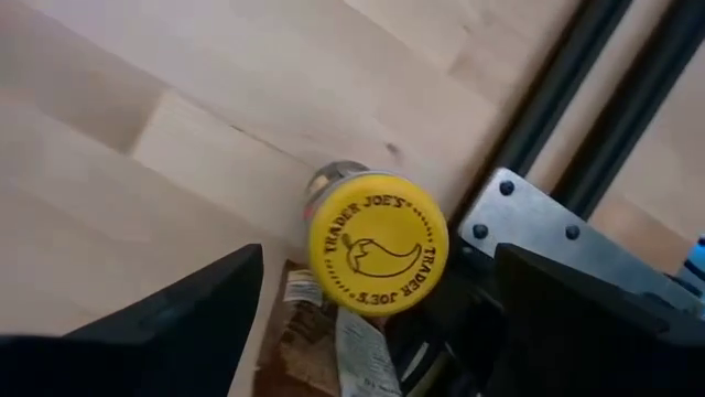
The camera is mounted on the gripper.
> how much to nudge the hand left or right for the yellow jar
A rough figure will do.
Left by 2 mm.
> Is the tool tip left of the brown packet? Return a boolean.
False
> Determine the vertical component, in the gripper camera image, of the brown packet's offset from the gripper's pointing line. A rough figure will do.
Down by 59 mm.
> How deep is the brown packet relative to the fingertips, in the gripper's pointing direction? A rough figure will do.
26 mm.
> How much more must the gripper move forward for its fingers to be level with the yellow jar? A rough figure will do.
15 mm.
